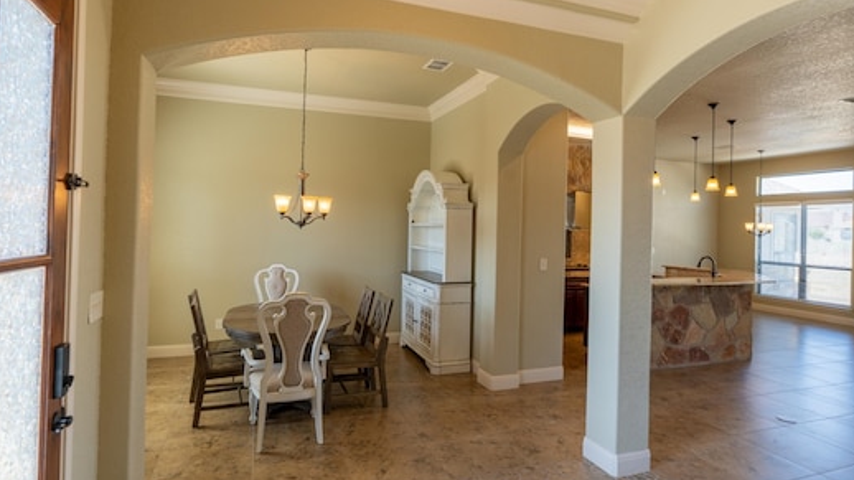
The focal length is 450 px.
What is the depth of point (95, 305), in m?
1.901
